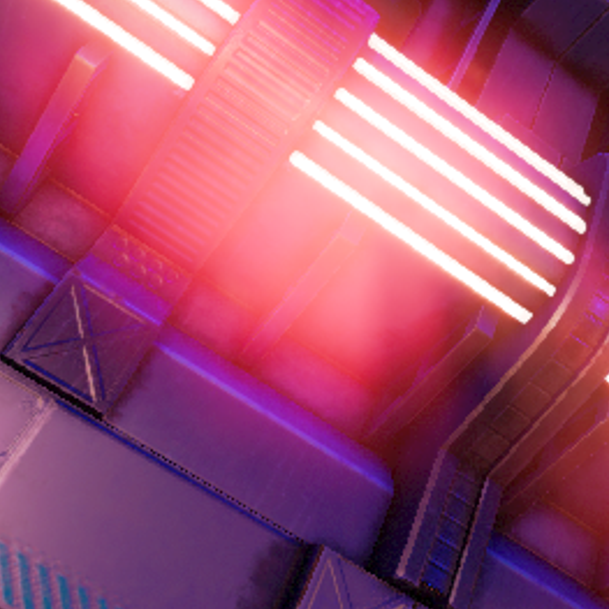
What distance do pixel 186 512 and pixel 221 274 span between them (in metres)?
0.96

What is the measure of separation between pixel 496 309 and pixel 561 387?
0.39 m

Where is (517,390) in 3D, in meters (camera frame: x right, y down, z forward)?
(0.84, 0.32, 2.94)

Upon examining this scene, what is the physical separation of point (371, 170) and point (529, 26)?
3027 millimetres

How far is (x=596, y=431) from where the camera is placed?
3136mm

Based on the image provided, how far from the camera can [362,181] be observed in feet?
9.18

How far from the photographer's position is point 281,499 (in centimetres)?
308

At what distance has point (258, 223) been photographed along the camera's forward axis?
10.1 ft

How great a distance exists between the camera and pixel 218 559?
2.96m

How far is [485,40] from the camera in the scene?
5.08 metres

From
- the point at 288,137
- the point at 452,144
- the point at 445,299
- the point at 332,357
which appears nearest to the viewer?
the point at 288,137

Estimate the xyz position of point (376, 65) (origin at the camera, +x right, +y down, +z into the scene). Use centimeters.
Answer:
(28, -95, 280)

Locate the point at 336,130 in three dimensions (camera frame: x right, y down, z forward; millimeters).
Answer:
(125, -663, 2725)

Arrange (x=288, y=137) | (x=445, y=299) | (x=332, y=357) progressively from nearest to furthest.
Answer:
(x=288, y=137)
(x=445, y=299)
(x=332, y=357)

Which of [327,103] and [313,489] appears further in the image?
[313,489]

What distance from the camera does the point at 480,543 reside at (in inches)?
120

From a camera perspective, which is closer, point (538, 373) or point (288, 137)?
point (288, 137)

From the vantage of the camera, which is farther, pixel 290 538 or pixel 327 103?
pixel 290 538

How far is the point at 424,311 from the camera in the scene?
123 inches

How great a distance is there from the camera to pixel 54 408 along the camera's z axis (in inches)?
113

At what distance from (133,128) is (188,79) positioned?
0.37 m

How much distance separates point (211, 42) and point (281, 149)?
465 mm

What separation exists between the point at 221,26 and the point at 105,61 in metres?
0.44
